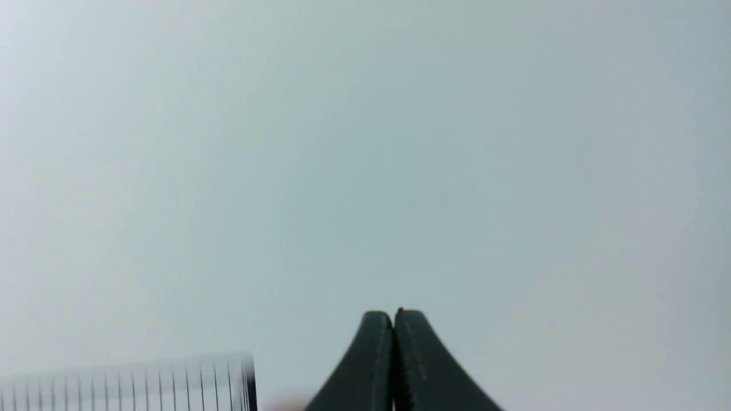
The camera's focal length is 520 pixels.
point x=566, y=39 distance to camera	48 centimetres
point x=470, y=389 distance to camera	8 centimetres
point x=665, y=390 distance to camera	47 centimetres
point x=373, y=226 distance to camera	47 centimetres
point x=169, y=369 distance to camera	46 centimetres
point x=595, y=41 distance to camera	48 centimetres
